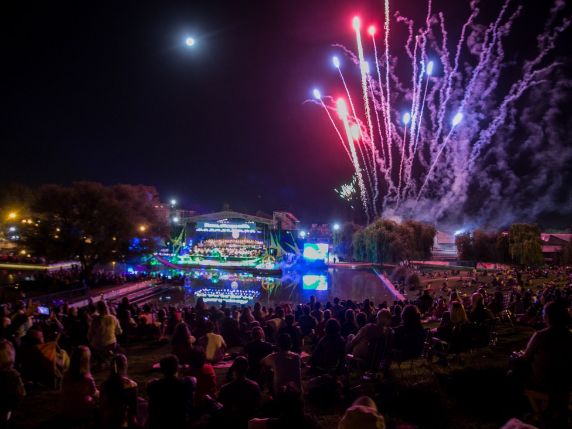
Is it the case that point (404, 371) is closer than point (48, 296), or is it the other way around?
point (404, 371)

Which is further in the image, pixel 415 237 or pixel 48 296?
pixel 415 237

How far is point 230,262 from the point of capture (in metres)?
40.3

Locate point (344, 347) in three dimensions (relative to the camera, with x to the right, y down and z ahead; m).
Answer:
(0.85, 1.91, 5.18)

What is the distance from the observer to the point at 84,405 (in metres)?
3.62

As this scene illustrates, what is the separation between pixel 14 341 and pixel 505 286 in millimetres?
19707

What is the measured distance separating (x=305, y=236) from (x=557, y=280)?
121 ft

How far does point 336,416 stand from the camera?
3.91 metres

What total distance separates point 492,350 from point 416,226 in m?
34.7

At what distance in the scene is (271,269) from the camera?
3439cm

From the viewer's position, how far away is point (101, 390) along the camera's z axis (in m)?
3.21

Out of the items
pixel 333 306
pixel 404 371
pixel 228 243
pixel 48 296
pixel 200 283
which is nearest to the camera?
pixel 404 371

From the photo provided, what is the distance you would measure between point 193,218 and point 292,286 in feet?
83.7

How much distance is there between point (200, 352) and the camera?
3864 mm

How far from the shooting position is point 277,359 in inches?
156

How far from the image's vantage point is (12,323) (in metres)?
5.69

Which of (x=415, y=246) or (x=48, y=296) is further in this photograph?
(x=415, y=246)

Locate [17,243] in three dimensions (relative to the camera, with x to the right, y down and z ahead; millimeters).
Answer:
(-17808, 1934, 23600)

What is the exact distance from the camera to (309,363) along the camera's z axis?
5.28 m

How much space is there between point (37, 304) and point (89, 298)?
3.84 m

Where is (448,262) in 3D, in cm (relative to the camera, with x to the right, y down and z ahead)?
(1735, 511, 3870)

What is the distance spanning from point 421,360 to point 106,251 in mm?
23520

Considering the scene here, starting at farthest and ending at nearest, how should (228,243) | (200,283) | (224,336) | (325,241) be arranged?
1. (325,241)
2. (228,243)
3. (200,283)
4. (224,336)
